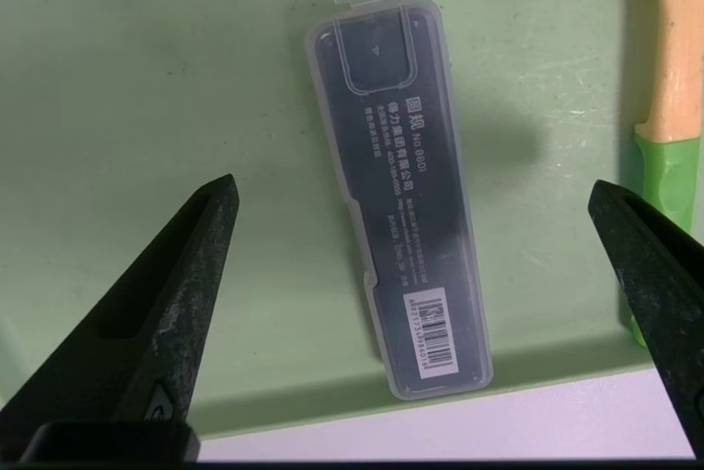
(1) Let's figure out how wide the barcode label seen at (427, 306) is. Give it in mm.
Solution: I'd say 13 mm.
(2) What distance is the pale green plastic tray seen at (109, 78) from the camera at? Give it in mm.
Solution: Looks like 136 mm.
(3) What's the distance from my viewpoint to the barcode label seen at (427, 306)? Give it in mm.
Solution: About 148 mm.
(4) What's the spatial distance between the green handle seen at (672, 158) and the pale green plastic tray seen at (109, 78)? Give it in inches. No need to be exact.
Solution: Approximately 6 in.
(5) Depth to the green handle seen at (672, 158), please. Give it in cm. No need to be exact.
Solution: It's 13 cm away.
